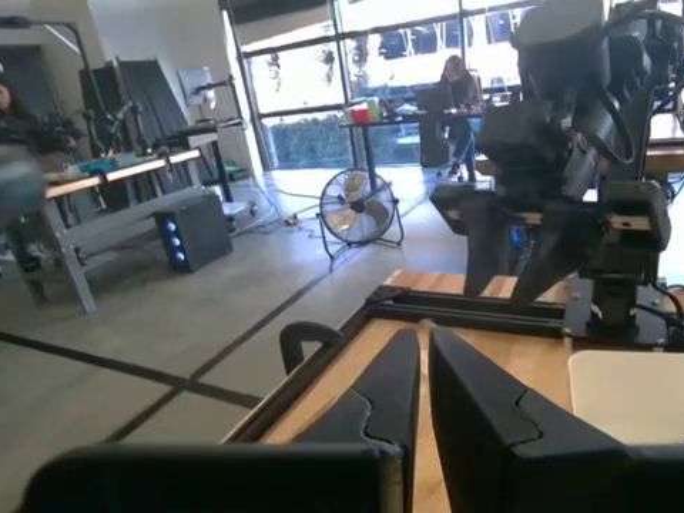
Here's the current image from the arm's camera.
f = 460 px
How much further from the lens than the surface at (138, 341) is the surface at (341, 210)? 0.79 metres.
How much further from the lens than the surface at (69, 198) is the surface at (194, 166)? 0.58 metres.
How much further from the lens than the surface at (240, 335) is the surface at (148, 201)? 1.01 metres.
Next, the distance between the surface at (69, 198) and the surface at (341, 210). 1.89 metres.
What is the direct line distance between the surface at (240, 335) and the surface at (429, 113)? 2.70 metres.
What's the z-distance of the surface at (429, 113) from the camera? 4.17 metres.
